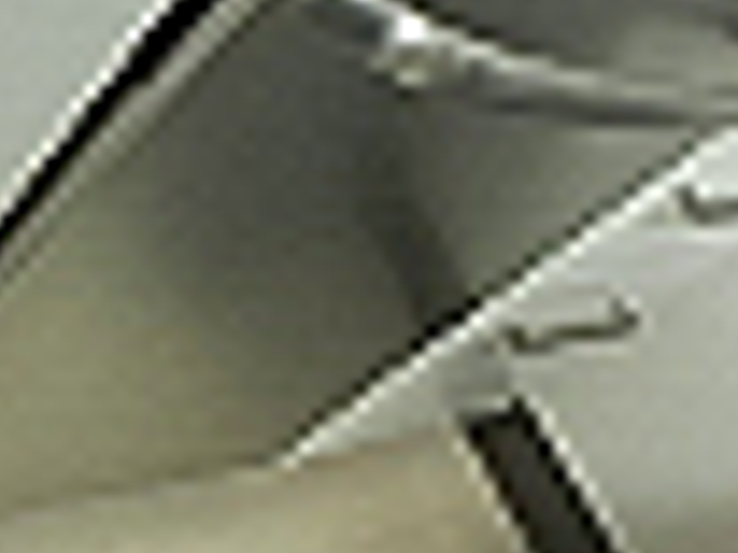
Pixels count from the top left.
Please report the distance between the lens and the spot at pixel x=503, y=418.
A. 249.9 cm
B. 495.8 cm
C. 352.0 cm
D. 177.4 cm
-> D
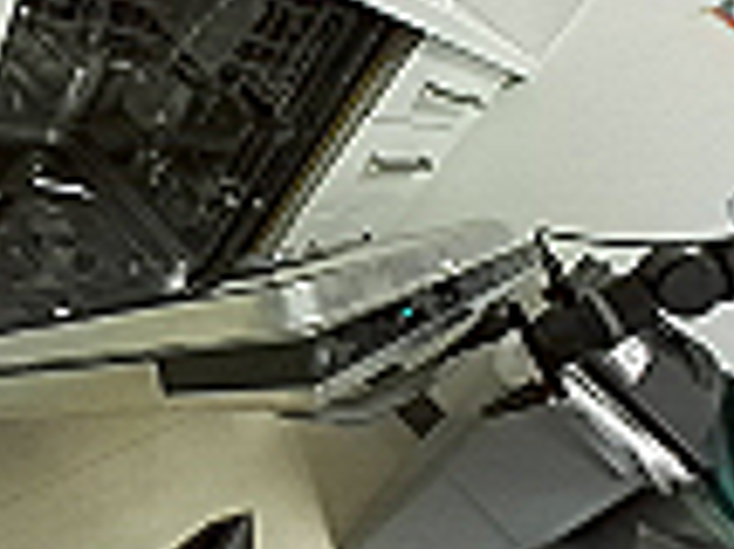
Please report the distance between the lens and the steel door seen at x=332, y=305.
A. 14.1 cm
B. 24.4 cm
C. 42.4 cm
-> C
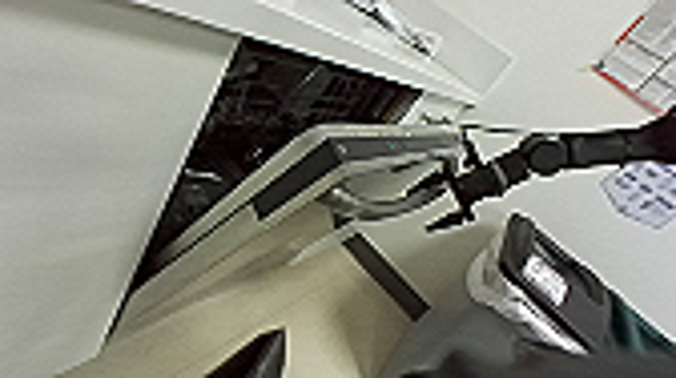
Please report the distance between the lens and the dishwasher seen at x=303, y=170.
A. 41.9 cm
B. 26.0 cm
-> A
